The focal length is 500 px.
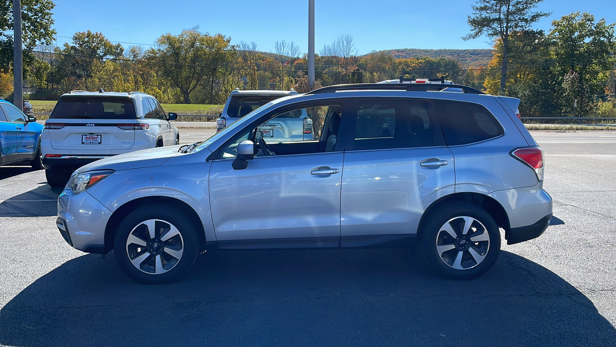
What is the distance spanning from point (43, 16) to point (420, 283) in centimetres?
5672

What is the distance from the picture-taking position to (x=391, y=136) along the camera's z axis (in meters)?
4.87

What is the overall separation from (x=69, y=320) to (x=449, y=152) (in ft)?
11.8

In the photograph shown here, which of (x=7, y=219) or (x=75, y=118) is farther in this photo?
(x=75, y=118)

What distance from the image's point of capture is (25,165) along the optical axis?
512 inches

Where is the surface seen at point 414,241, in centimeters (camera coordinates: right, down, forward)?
(102, 65, 478)

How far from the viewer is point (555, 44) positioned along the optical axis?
5994 centimetres

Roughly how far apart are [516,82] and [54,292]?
229 feet

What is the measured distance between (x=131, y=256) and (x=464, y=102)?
3.52 m

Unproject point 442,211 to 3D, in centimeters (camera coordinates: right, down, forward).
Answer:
(128, 36, 471)

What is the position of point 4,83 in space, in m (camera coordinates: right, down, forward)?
(-38.72, -11.42, 63.62)

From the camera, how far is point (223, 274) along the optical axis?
5.00 m

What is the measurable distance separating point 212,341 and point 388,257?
2.61 metres

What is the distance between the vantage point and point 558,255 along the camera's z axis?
5617 millimetres

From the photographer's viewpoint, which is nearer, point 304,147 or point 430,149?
point 430,149

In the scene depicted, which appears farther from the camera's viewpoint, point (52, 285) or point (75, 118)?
point (75, 118)

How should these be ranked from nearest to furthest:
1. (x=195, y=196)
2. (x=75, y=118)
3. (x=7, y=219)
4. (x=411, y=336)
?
(x=411, y=336)
(x=195, y=196)
(x=7, y=219)
(x=75, y=118)

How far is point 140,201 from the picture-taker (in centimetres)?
468

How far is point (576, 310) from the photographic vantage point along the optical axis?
4102 mm

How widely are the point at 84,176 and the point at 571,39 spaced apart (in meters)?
67.2

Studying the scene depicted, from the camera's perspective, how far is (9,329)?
369 centimetres

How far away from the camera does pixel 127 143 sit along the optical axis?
908 cm

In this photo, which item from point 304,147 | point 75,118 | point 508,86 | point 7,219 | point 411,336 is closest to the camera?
point 411,336
